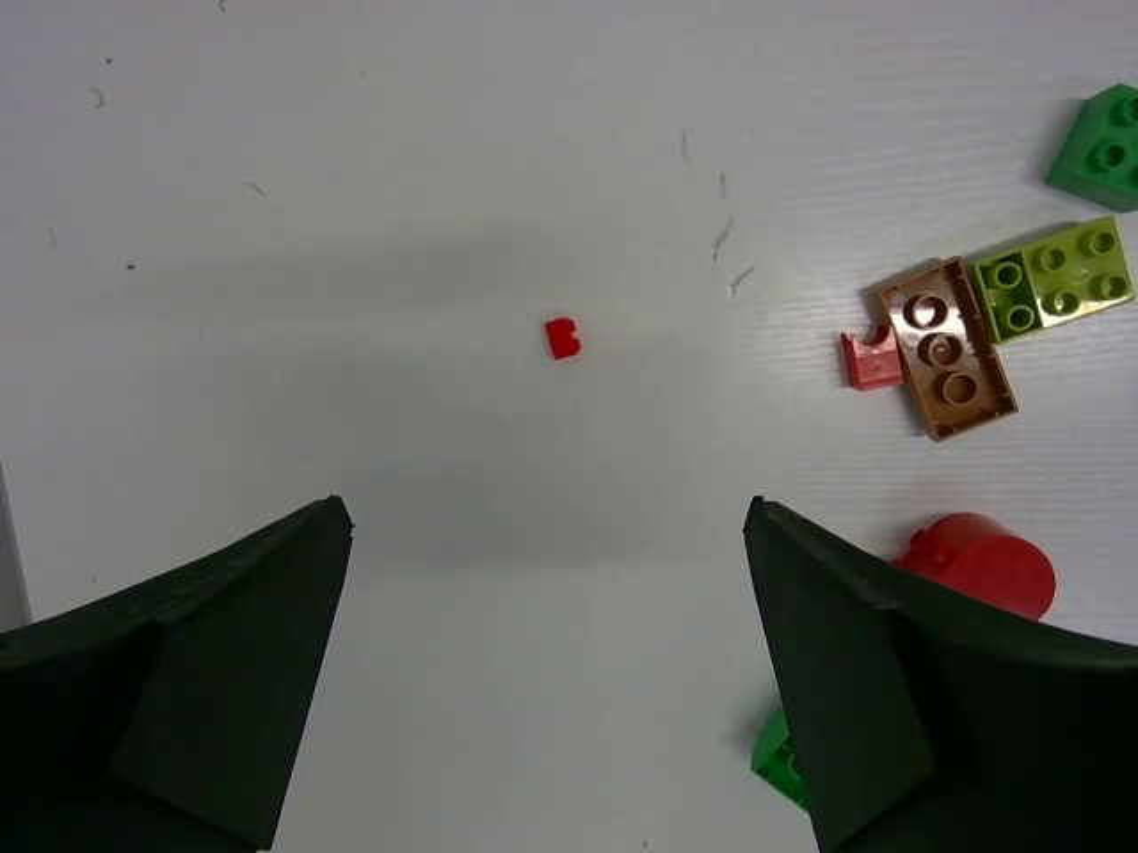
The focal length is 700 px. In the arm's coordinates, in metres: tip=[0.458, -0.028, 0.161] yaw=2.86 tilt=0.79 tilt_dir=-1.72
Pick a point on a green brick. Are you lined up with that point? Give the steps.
Green brick: at (1064, 276)
Going straight down, the gripper lands at: (607, 439)
Error right in the image ≈ 0.166 m
Error up in the image ≈ 0.063 m
Image right, in the arm's axes = (cos(yaw), sin(yaw)) = (cos(2.86), sin(2.86)) = (-0.961, 0.278)
Image up, in the arm's axes = (-sin(yaw), cos(yaw)) = (-0.278, -0.961)
Move = error right × image right + error up × image up = 0.166 × (-0.961, 0.278) + 0.063 × (-0.278, -0.961) = (-0.177, -0.014) m
New position = tip + move = (0.458, -0.028) + (-0.177, -0.014) = (0.281, -0.042) m
Distance to move = √((-0.177)² + (-0.014)²) = 0.178 m
Lined up (within 0.02 m)? 0.178 ≥ 0.02, so no
